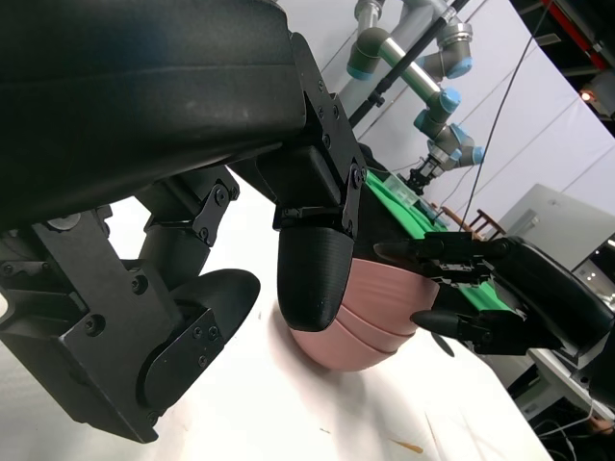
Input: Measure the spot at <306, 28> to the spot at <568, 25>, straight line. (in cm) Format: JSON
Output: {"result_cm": 241.0}
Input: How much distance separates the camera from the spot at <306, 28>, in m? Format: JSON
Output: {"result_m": 1.929}
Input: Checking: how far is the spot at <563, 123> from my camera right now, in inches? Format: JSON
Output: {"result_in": 82.1}
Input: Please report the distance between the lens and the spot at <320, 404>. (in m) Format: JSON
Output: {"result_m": 0.308}
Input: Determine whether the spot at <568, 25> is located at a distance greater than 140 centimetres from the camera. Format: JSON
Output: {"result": true}
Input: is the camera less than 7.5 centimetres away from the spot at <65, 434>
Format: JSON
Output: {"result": false}
